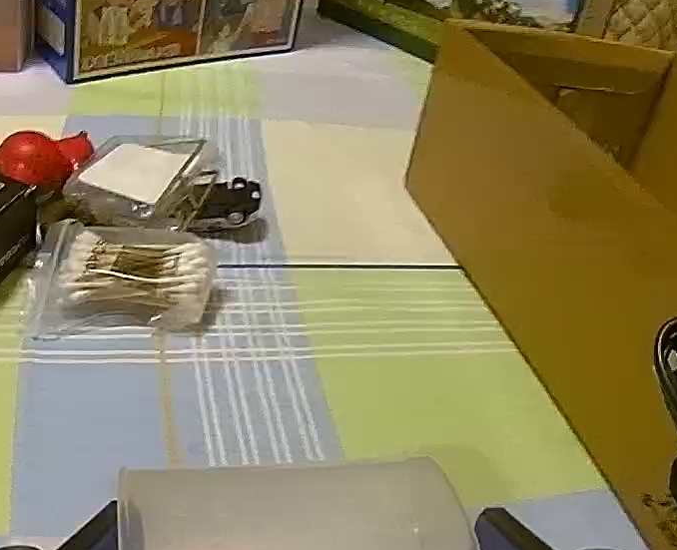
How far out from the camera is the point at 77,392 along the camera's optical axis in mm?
326

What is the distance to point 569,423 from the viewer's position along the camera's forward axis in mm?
369

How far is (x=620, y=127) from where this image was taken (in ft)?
1.798

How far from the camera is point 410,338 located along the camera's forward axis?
0.402m

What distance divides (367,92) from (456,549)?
54.2 centimetres

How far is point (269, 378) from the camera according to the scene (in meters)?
0.358

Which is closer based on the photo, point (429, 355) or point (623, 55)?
point (429, 355)

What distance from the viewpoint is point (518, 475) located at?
0.342 meters

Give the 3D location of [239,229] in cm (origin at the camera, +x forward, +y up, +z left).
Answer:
(44.8, 2.8, 6.0)

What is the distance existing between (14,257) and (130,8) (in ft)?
0.857

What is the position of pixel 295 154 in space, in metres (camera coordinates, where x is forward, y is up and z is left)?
(0.529, 0.087, 0.031)

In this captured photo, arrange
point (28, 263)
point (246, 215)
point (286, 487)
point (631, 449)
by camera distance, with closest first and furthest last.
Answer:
point (286, 487), point (631, 449), point (28, 263), point (246, 215)

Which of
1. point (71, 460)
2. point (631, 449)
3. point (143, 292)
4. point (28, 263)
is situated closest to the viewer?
point (71, 460)

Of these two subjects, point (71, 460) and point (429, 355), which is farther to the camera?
point (429, 355)

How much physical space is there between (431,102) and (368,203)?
3.13 inches

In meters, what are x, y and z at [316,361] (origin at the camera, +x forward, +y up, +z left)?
(0.373, -0.043, 0.011)

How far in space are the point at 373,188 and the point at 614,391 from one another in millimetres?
239

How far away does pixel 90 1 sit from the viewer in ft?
1.698

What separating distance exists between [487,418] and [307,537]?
0.826 feet

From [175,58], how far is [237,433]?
0.381m

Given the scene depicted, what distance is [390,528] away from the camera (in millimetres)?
134

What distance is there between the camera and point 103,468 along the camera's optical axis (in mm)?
297

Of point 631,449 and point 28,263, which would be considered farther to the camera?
point 28,263
